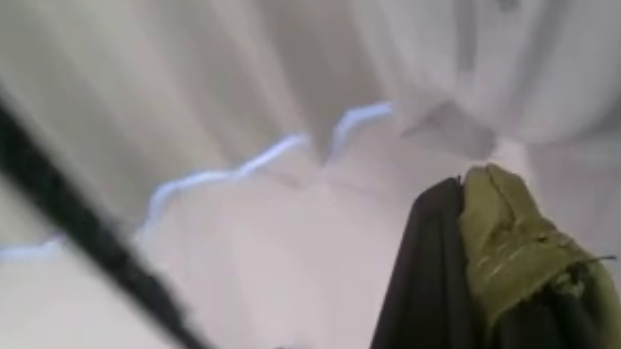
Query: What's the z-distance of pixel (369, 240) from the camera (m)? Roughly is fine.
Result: It's 1.29 m away.
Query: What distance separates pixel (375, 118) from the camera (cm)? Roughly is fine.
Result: It's roughly 150 cm from the lens.
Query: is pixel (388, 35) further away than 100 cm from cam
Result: No.
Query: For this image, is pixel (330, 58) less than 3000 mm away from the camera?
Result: Yes.
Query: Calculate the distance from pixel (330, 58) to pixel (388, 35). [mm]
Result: 747 mm
